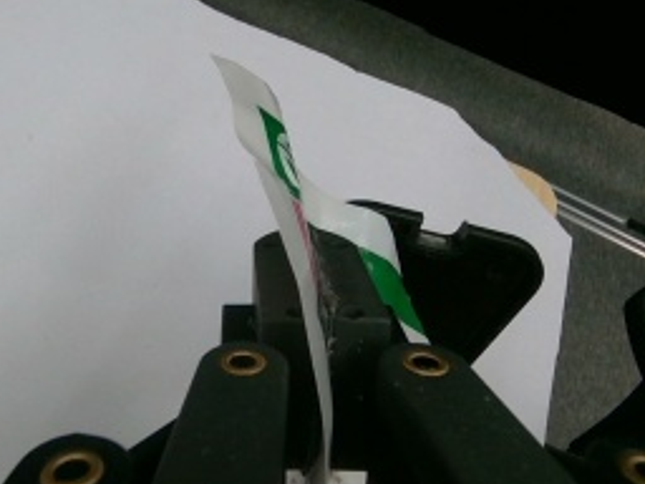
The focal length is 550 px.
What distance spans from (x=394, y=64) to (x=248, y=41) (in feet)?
3.845

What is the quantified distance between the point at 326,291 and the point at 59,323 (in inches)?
8.90

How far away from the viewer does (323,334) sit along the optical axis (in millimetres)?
84

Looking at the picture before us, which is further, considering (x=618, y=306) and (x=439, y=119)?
(x=618, y=306)

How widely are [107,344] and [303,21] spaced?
1.405 m

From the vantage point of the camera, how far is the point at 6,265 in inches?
10.77

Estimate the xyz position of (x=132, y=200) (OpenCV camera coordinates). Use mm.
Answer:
(-114, -25, 316)

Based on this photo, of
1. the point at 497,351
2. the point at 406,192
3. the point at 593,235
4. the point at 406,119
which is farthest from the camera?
the point at 593,235

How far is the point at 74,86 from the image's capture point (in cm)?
34.7

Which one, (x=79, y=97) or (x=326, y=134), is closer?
(x=79, y=97)

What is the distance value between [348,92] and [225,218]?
0.500 ft

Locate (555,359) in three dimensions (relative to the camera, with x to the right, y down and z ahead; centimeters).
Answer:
(13.6, 6.9, 34.2)

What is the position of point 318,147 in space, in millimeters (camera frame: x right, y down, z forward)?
(-4, -65, 378)

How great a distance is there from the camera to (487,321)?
0.610ft

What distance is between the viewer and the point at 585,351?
120.7cm

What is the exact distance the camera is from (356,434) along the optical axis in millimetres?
85

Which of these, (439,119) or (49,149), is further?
(439,119)

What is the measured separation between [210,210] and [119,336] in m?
0.095

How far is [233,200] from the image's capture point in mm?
337

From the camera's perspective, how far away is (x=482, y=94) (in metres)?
1.551

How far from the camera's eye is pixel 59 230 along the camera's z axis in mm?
293

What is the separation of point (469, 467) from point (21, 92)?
0.368 meters

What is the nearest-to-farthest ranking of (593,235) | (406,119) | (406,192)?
(406,192) → (406,119) → (593,235)
